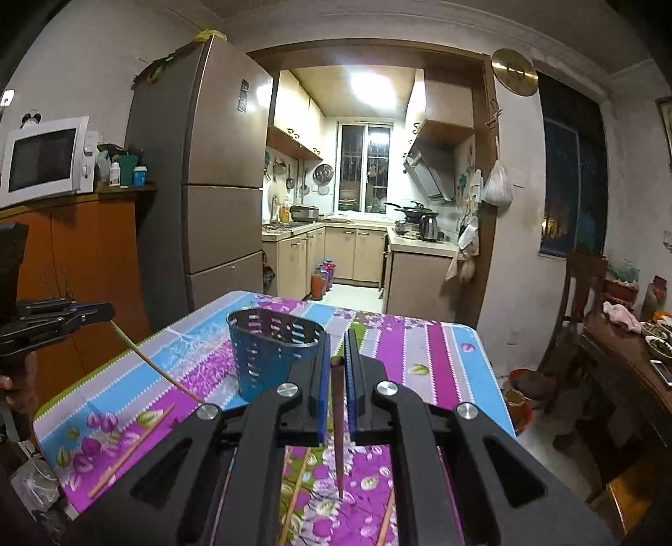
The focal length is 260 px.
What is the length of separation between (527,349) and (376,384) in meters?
1.917

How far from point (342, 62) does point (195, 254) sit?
61.72 inches

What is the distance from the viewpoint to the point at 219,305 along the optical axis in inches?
28.18

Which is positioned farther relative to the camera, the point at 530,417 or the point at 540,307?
the point at 540,307

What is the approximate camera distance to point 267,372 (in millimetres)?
331

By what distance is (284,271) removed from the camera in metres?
2.021

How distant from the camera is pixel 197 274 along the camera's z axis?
930mm

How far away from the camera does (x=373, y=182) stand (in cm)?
346.8

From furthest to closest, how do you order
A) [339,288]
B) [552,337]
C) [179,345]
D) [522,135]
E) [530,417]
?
[339,288] > [552,337] > [522,135] > [530,417] > [179,345]

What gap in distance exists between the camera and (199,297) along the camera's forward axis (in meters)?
0.953

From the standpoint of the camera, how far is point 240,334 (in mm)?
329

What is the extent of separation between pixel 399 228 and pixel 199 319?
1944 millimetres

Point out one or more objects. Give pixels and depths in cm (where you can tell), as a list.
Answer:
- microwave (45, 162)
- tall fridge (209, 189): 91.3 cm
- blue perforated utensil holder (272, 357): 31.8 cm
- striped floral tablecloth (424, 357): 51.9 cm
- orange cabinet (83, 261)

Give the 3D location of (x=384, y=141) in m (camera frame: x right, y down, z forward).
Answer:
(0.664, -1.934, 3.264)

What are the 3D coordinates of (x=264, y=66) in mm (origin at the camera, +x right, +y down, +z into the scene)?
(-533, -1533, 1343)

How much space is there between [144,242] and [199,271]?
0.353 meters

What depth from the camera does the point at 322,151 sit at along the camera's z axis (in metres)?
3.289

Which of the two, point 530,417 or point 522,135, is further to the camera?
point 522,135
